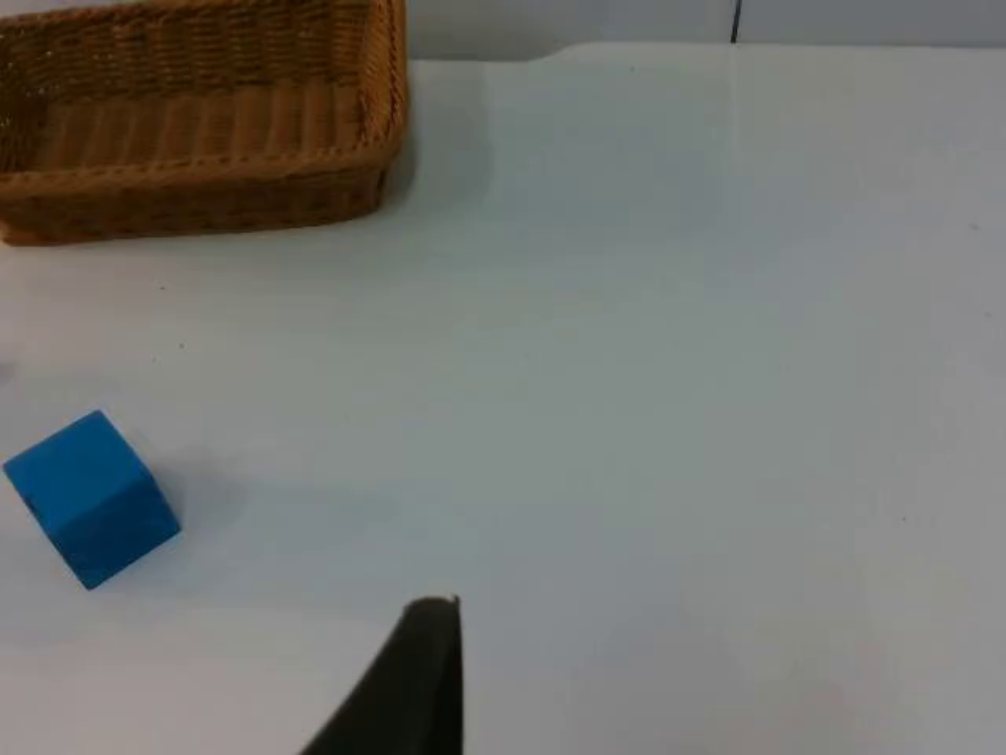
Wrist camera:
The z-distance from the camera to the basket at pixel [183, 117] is 0.66 m.
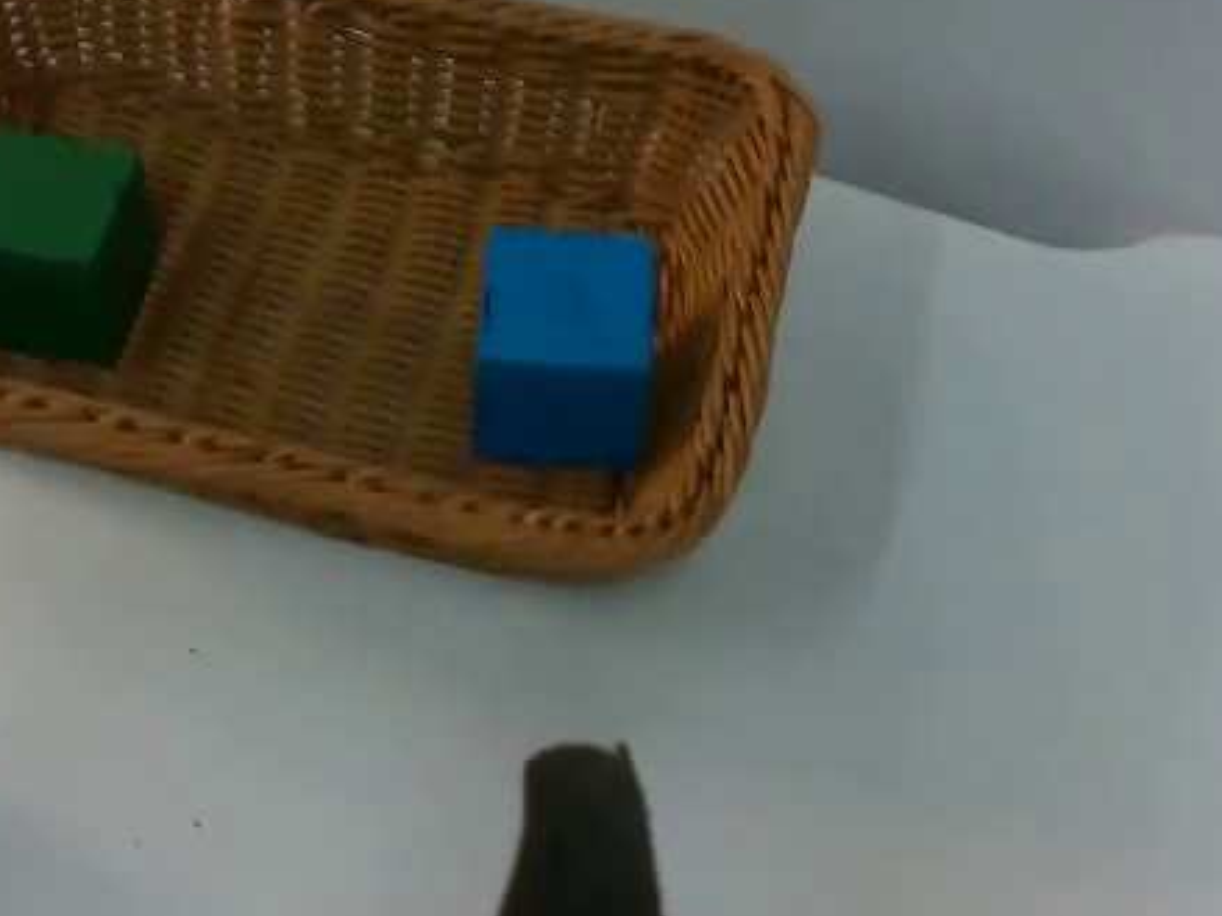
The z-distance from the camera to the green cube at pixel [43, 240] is 0.49 m.
